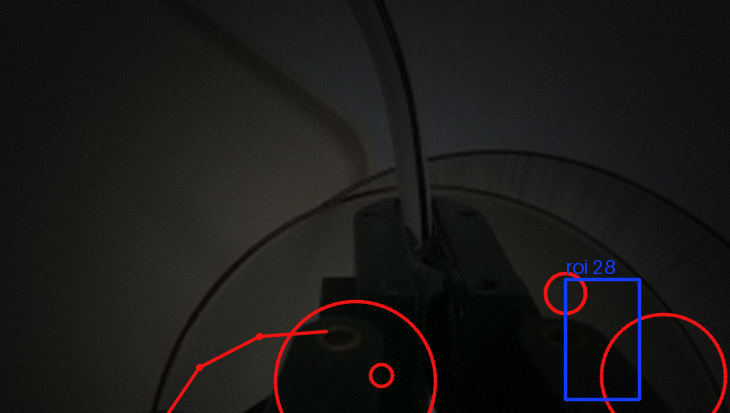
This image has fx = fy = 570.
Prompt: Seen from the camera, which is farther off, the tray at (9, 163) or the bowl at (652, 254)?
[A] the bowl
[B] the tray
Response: B

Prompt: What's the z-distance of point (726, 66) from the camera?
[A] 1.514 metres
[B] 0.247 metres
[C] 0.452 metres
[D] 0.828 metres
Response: B

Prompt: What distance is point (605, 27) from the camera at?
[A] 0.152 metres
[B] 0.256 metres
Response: B

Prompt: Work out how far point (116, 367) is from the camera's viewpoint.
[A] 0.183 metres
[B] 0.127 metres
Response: A

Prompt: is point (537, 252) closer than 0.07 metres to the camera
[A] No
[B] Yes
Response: A

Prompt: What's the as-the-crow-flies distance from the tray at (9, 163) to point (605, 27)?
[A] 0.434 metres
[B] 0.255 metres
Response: B

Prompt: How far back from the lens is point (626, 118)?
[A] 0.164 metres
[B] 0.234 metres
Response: B

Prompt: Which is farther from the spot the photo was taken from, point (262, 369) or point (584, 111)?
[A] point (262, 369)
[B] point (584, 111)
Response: B

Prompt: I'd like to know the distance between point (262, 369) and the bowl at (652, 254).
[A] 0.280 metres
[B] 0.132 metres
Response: B

